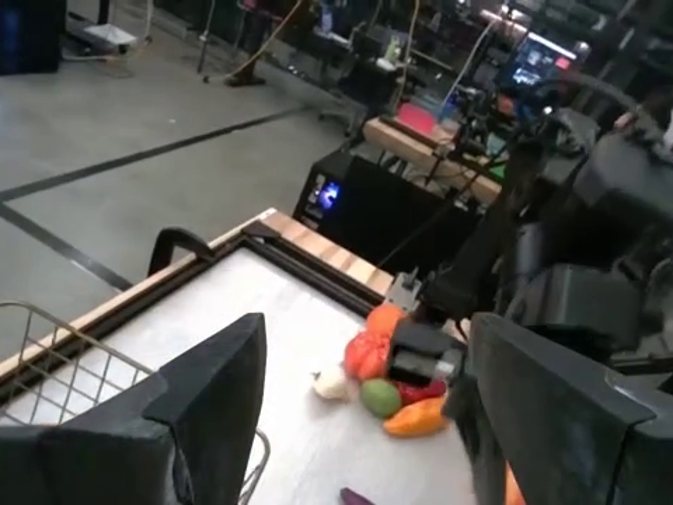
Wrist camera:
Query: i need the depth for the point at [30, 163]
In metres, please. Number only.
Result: 2.25
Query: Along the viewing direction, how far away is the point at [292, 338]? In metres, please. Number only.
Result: 0.70
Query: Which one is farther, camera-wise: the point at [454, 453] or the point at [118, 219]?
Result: point at [118, 219]
